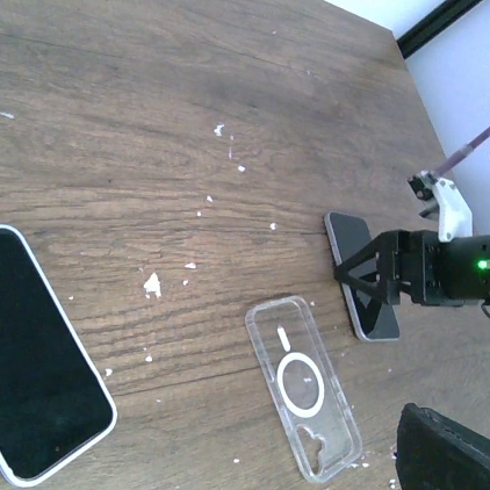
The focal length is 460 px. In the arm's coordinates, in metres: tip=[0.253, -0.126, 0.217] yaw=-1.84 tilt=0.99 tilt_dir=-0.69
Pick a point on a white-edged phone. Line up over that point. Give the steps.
White-edged phone: pixel (7, 352)
Going straight down, the gripper lands at: (2, 466)
Gap right in the image ≈ -0.007 m
Gap up in the image ≈ 0.062 m
Image right, in the arm's axes = (cos(yaw), sin(yaw)) = (cos(-1.84), sin(-1.84)) = (-0.266, -0.964)
Image up, in the arm's axes = (-sin(yaw), cos(yaw)) = (0.964, -0.266)
Move = gap right · image right + gap up · image up = -0.007 · (-0.266, -0.964) + 0.062 · (0.964, -0.266) = (0.062, -0.010) m
Goal = tip + move = (0.253, -0.126) + (0.062, -0.010) = (0.315, -0.136) m
Distance to move = √(0.062² + (-0.010)²) = 0.063 m
Lined up to begin with (within 0.02 m)? 0.063 ≥ 0.02, so no
